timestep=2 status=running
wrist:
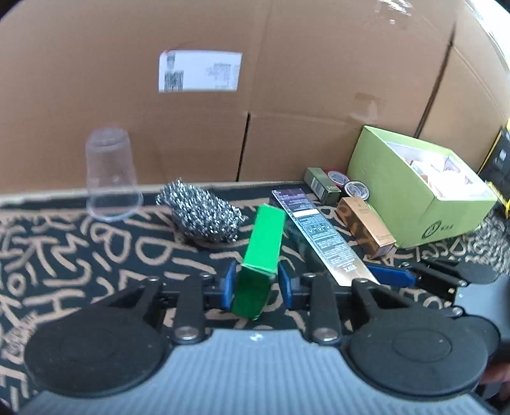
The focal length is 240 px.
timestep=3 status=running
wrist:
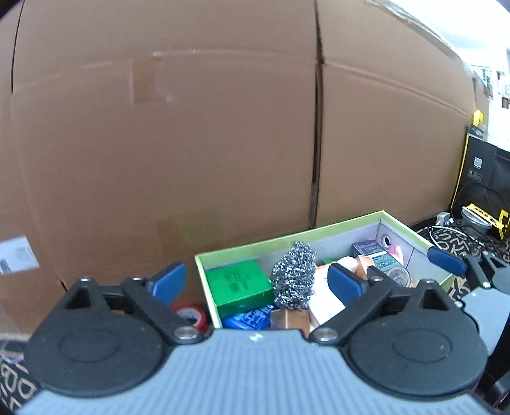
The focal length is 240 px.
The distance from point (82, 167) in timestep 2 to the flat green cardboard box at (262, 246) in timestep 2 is 223 mm.
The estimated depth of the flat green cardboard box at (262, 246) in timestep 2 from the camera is 133 mm.
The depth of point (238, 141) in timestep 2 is 261 mm.
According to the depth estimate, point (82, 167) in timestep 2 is 208 mm from the camera.
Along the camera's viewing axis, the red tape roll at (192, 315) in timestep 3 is 275 mm out.
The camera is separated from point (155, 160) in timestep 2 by 239 mm.
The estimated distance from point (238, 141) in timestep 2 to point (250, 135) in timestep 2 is 16 mm.
